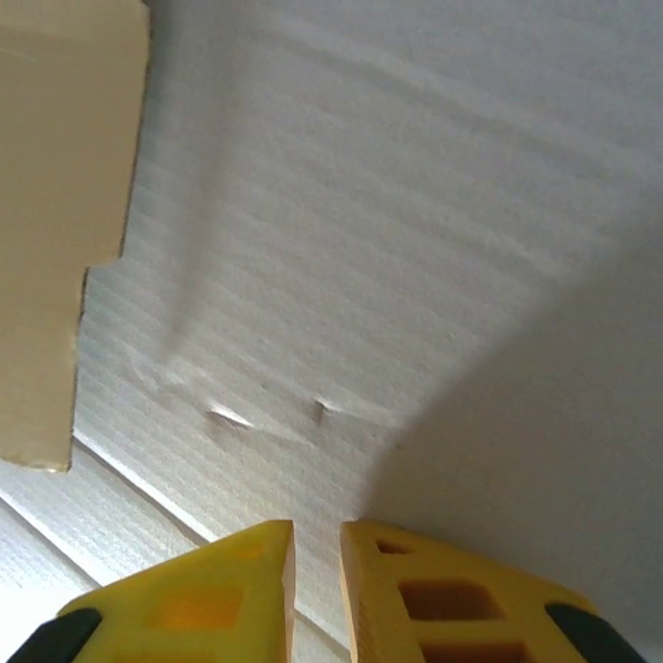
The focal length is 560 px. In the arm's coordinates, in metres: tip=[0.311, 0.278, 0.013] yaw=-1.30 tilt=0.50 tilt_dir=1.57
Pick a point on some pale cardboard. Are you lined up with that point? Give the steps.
Pale cardboard: pixel (2, 105)
Going straight down, the gripper lands at: (327, 541)
Gap right in the image ~ -0.055 m
Gap up in the image ~ 0.071 m
Image right, in the arm's axes = (cos(yaw), sin(yaw)) = (cos(-1.30), sin(-1.30)) = (0.267, -0.964)
Image up, in the arm's axes = (-sin(yaw), cos(yaw)) = (0.964, 0.267)
Move = gap right * image right + gap up * image up = -0.055 * (0.267, -0.964) + 0.071 * (0.964, 0.267) = (0.054, 0.072) m
Target = tip + move = (0.311, 0.278) + (0.054, 0.072) = (0.365, 0.350) m
Distance to move = sqrt(0.054**2 + 0.072**2) = 0.090 m
Lined up (within 0.02 m)? 0.090 >= 0.02, so no
